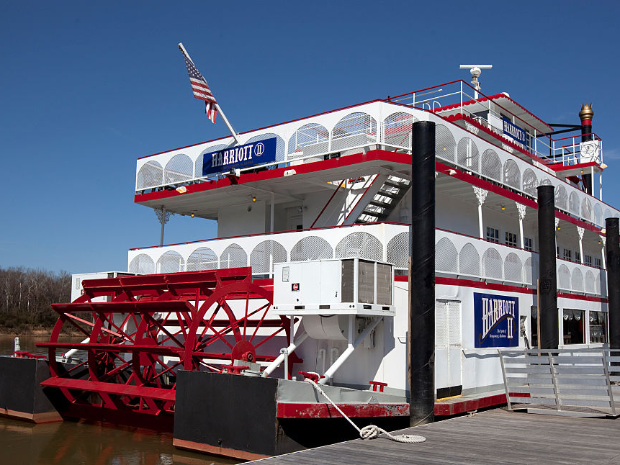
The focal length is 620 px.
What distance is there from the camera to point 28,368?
12682 millimetres

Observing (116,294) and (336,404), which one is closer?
(336,404)

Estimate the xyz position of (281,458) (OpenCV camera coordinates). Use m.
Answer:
(-0.30, 2.39, 6.60)

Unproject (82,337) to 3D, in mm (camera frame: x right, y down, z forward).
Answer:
(-18084, 8392, 50381)

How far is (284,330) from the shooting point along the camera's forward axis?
12.2 meters

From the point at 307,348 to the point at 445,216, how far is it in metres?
5.18

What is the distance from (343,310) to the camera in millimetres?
9768

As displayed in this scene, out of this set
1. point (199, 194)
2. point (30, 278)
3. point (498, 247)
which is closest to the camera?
point (498, 247)

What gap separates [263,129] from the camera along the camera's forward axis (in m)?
13.6

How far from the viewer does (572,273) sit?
16.0 m

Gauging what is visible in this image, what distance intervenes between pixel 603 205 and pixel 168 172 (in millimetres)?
14151

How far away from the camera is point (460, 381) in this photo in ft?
36.8

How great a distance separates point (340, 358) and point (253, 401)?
1.90 m

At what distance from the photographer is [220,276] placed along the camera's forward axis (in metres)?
12.0

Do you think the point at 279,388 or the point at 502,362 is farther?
the point at 502,362

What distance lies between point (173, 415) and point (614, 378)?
8273 millimetres

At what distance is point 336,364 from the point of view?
32.5ft

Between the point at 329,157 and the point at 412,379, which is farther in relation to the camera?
the point at 329,157

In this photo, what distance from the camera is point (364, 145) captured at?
11642 millimetres

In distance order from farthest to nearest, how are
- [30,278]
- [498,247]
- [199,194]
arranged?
[30,278] → [199,194] → [498,247]

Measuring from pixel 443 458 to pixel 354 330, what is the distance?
3.90m

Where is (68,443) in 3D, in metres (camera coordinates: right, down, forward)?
(-4.31, 3.76, 11.29)

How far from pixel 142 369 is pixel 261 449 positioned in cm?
800
